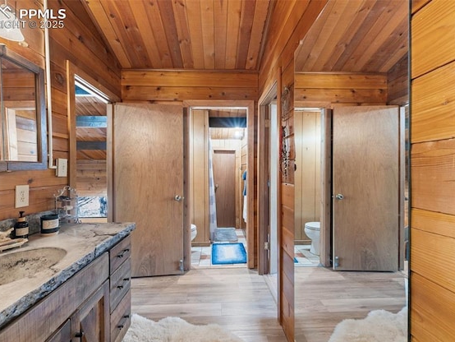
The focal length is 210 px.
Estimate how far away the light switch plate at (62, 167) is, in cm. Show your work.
Endpoints: (62, 158), (61, 177)
Real size ≈ 14.5 cm
Size in the image = sqrt((62 - 61)^2 + (177 - 158)^2) = 19 px
Depth = focal length * real size / size in the image = 210 * 14.5 / 19 = 160.3 cm
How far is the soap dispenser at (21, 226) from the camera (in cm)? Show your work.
Endpoints: (21, 211), (21, 238)
Real size ≈ 15.2 cm
Size in the image = 238 - 211 = 27 px
Depth = focal length * real size / size in the image = 210 * 15.2 / 27 = 118.2 cm
